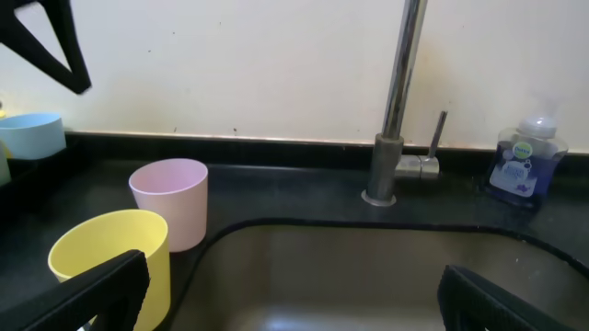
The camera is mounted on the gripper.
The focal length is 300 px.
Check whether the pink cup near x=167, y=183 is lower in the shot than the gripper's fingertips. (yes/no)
no
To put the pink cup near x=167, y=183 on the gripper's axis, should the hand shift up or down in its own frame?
down
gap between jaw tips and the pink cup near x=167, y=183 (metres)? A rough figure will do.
approx. 0.27 metres
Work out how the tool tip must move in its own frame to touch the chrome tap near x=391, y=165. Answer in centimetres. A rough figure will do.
right by 12 centimetres / down by 11 centimetres / forward by 27 centimetres
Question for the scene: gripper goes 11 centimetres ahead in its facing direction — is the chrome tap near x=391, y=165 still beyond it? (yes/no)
yes
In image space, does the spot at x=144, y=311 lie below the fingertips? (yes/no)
yes
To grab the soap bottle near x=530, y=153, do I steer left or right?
right
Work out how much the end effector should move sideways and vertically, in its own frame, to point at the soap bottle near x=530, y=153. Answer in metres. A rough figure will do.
right by 0.32 metres / down by 0.10 metres
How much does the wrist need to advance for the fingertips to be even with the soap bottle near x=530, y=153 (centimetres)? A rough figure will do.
approx. 30 centimetres
